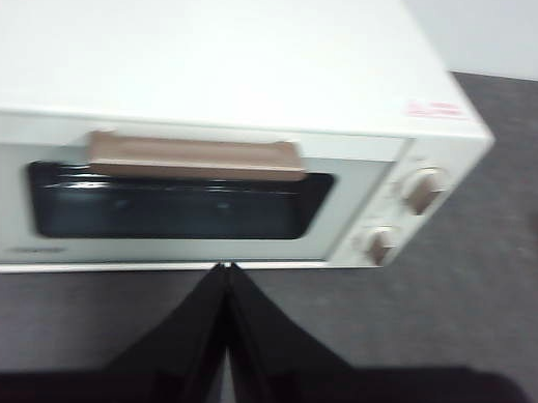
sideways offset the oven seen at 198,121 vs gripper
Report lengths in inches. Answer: 0.7 inches left
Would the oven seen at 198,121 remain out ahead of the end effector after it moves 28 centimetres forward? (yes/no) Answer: no
